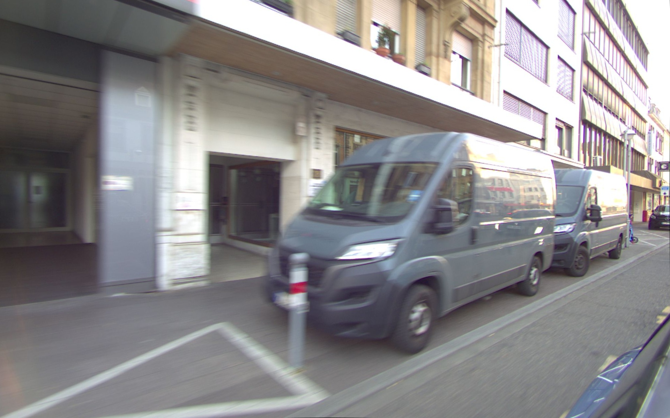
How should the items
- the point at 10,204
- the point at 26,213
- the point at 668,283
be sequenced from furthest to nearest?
the point at 10,204 > the point at 26,213 > the point at 668,283

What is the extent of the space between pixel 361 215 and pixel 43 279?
5.46 metres

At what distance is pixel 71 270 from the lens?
641 cm

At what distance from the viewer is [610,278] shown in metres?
7.28

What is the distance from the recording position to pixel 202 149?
5939 millimetres

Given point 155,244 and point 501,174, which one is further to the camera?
point 155,244

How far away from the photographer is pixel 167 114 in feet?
18.4

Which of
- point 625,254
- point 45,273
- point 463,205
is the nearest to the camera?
point 463,205

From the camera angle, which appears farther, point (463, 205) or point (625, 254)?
point (625, 254)

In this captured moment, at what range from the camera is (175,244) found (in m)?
5.55

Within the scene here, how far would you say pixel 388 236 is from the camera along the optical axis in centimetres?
339

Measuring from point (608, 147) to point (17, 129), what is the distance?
107 ft

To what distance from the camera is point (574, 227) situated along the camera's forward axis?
7.42m

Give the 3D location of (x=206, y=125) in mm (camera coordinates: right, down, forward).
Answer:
(-2244, -1381, 6269)

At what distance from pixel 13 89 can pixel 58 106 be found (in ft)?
3.34

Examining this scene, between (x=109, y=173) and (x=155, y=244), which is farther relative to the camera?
(x=155, y=244)

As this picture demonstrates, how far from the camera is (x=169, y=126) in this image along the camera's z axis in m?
5.67

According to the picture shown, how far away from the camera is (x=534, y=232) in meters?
5.58

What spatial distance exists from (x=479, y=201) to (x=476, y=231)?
361 millimetres

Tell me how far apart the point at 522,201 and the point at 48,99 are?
828 cm

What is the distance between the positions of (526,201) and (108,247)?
627 cm

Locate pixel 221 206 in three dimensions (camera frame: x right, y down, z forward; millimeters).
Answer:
(-3349, 45, 10613)

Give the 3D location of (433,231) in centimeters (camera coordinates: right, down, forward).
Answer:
(110, 27, 367)
